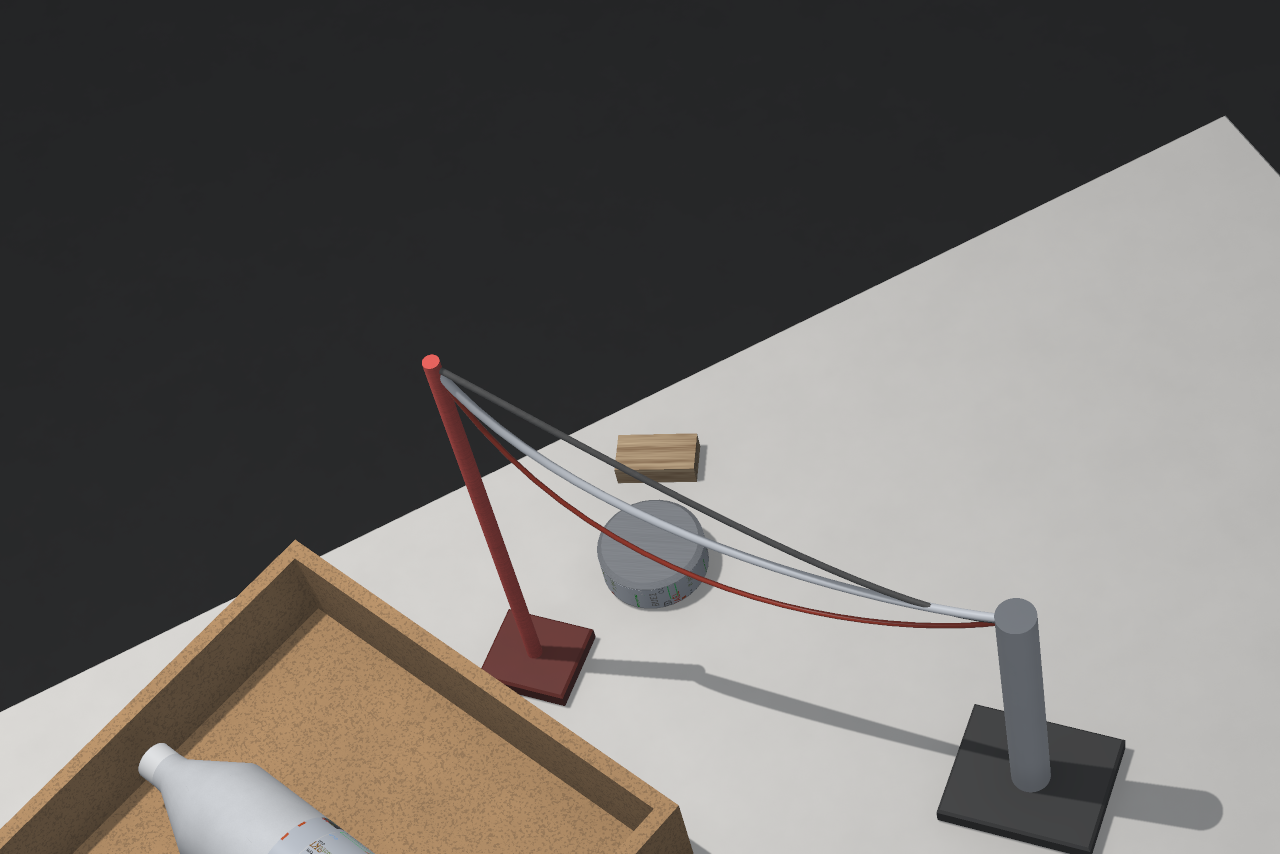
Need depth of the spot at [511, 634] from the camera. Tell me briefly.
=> Approximately 7.0 feet.
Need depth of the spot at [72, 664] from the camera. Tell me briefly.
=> Approximately 10.8 feet.
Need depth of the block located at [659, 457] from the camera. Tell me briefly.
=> Approximately 7.3 feet.
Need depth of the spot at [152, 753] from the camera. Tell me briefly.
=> Approximately 6.8 feet.
